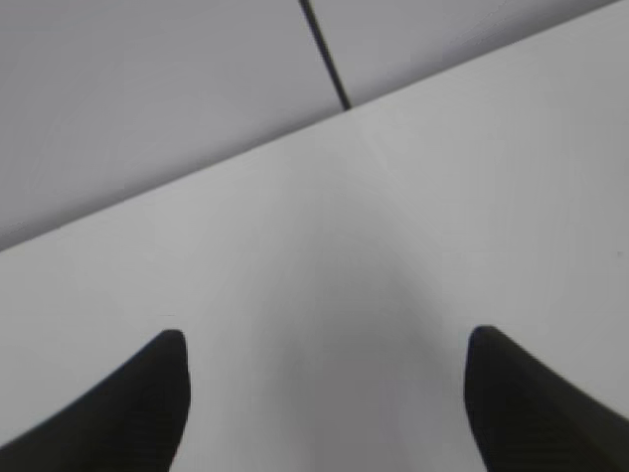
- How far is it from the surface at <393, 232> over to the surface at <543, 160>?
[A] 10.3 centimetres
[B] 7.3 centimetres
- [A] 10.3 centimetres
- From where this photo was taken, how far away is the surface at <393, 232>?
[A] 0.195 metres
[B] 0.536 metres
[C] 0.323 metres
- [C] 0.323 metres
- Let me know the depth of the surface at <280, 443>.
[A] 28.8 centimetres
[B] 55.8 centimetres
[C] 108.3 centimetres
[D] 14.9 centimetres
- [A] 28.8 centimetres
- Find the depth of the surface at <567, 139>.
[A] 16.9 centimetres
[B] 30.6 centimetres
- [B] 30.6 centimetres
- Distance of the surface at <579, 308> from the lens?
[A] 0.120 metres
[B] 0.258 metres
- [B] 0.258 metres
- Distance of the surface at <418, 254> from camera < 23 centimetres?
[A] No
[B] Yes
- [A] No
